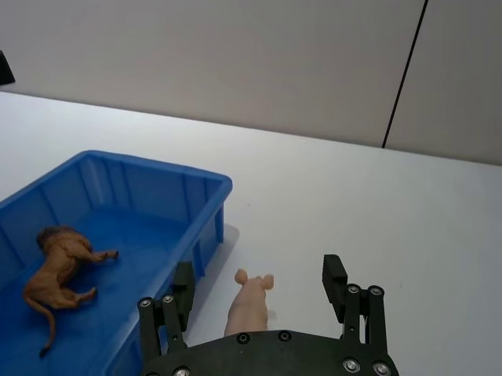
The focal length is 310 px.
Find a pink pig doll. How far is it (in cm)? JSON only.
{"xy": [249, 308], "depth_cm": 21.6}
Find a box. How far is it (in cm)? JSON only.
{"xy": [158, 165], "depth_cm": 32.3}
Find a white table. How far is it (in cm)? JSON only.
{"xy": [376, 204], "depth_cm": 39.5}
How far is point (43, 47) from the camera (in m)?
0.607
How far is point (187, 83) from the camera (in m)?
0.571
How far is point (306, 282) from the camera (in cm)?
29.4
